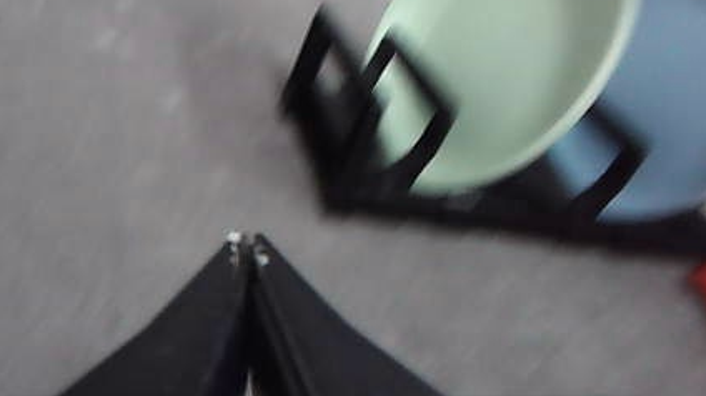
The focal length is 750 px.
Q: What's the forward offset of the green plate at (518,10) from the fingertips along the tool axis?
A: 359 millimeters
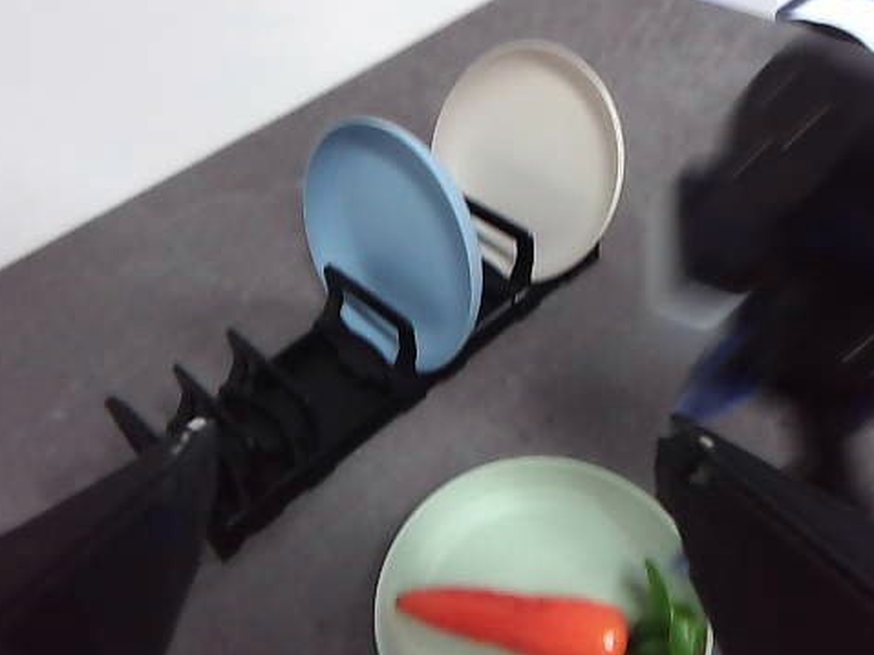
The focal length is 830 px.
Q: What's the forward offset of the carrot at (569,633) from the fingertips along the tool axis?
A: 255 millimeters
